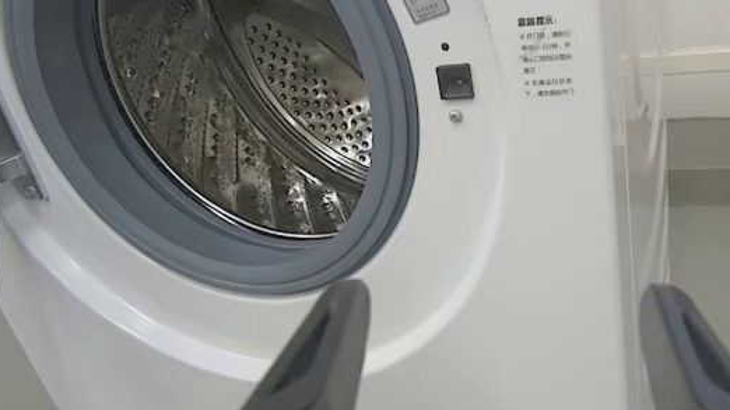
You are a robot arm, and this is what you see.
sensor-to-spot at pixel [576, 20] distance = 35 centimeters.
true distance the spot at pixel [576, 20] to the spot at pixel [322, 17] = 45 centimeters.
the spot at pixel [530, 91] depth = 38 centimeters.
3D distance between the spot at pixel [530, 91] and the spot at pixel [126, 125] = 38 centimeters.
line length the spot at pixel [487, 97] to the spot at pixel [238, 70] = 52 centimeters.
